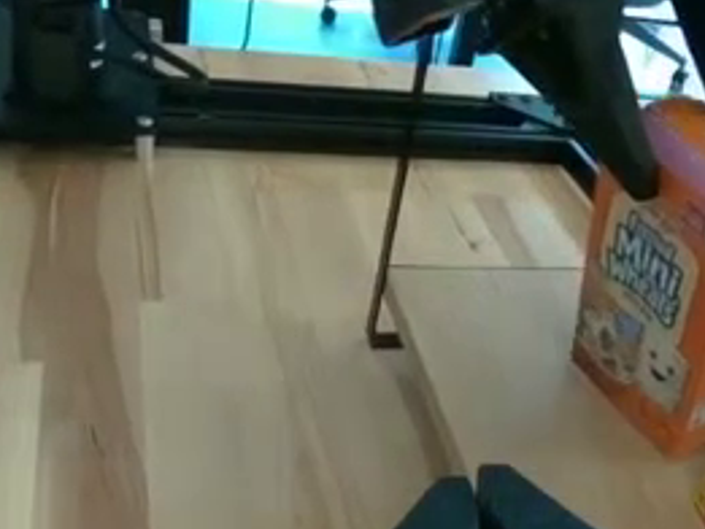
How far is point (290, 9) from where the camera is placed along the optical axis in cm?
333.1

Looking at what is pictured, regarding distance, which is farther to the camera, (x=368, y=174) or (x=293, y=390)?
(x=368, y=174)

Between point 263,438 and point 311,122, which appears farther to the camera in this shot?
point 311,122

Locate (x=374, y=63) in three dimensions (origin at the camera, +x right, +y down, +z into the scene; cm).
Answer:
(2.0, -16.9, 76.4)

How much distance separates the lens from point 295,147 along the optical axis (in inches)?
24.99

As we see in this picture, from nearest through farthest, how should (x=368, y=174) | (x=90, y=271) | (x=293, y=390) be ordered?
(x=293, y=390) → (x=90, y=271) → (x=368, y=174)

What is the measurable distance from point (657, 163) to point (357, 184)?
1.043ft

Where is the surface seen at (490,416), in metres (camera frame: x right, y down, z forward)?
(0.057, 0.063, 0.356)

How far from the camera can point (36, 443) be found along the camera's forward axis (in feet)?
1.216

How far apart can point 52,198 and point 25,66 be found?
92 millimetres

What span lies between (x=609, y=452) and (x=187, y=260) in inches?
10.32

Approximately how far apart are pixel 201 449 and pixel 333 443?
0.059m

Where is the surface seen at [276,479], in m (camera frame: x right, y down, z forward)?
(-0.032, 0.093, 0.372)

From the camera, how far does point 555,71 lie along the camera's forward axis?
0.306 metres

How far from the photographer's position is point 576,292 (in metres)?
0.445

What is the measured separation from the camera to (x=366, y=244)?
1.789ft

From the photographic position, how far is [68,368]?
0.412 meters

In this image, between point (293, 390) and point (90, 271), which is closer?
point (293, 390)

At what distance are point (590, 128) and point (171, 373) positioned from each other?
22.6 cm

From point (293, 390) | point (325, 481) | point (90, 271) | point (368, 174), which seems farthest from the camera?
point (368, 174)

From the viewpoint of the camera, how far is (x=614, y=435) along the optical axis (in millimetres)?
357

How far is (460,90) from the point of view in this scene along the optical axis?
737 mm

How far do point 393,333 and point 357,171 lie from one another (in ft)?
0.622
